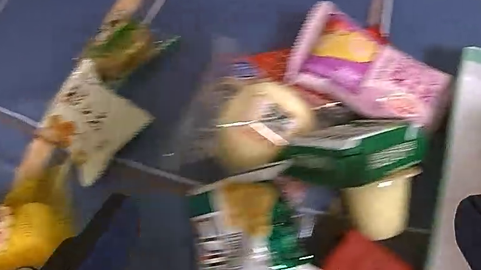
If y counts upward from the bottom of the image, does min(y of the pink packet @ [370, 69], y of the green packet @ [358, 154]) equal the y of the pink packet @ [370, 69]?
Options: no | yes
no
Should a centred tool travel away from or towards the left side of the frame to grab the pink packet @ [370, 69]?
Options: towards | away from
away from
